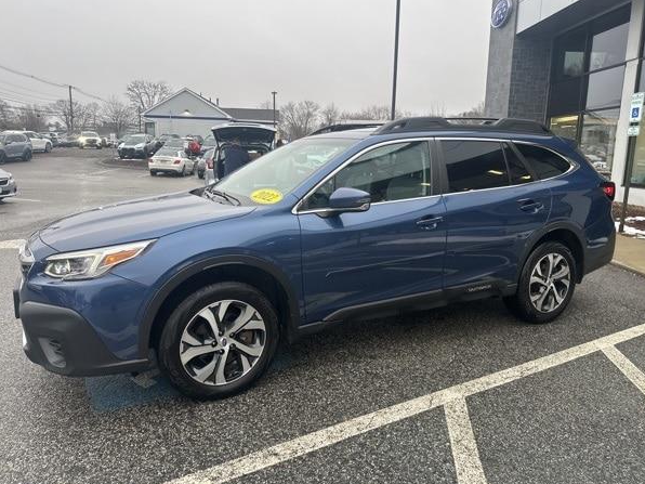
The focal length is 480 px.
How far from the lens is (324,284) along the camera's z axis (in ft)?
10.4

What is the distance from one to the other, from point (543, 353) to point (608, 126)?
11.4 meters

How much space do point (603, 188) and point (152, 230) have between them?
402 centimetres

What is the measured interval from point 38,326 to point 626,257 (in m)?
7.12

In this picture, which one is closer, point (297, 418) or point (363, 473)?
point (363, 473)

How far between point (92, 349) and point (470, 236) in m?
2.71

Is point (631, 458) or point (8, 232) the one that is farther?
point (8, 232)

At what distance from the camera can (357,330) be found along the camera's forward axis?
4077mm

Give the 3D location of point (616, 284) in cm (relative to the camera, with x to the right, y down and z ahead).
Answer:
(347, 50, 560)

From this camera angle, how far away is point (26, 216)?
10315 mm

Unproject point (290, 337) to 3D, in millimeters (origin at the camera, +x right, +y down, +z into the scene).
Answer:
(-212, 635, 3179)

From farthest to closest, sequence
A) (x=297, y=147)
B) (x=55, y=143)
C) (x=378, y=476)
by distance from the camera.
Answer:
1. (x=55, y=143)
2. (x=297, y=147)
3. (x=378, y=476)

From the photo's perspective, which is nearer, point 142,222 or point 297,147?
point 142,222

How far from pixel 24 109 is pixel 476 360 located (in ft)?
297

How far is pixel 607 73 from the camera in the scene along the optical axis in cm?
1270

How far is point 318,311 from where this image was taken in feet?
10.5

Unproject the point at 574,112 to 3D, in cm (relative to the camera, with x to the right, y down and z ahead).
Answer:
(750, -387, 1412)

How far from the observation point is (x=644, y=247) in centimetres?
728

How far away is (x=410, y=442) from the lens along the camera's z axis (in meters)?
2.59

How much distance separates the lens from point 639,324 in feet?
14.2

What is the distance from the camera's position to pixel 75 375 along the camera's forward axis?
265cm

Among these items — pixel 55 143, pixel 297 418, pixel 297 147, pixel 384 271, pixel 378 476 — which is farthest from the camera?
pixel 55 143

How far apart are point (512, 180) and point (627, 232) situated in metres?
5.82
